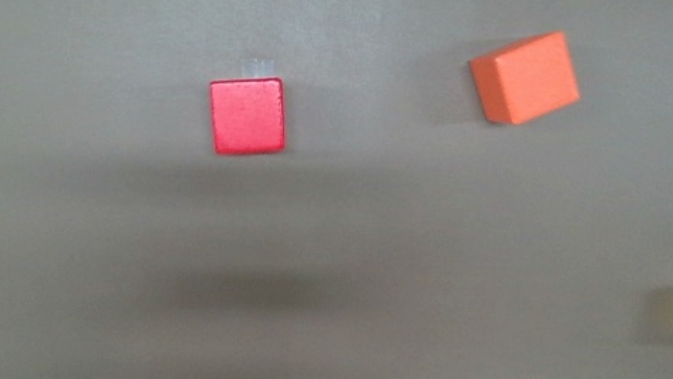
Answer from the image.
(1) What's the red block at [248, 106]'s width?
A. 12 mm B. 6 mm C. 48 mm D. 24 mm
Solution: C. 48 mm
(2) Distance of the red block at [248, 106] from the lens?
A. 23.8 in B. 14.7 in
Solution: B. 14.7 in
